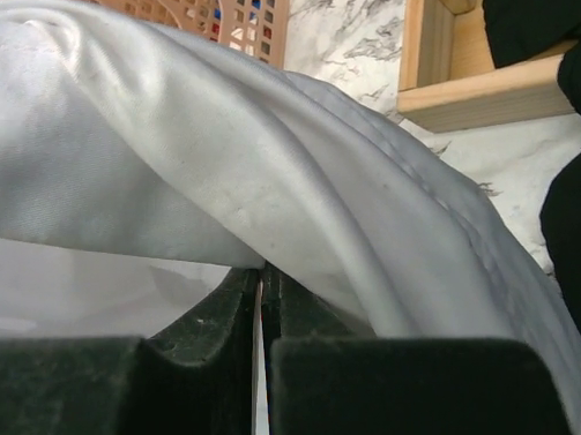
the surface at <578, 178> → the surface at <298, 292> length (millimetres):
215
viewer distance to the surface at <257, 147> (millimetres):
100
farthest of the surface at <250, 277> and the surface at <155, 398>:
surface at <250, 277>
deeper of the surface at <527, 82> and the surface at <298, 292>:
surface at <527, 82>
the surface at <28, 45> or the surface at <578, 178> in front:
surface at <28, 45>
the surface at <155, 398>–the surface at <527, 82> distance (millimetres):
289
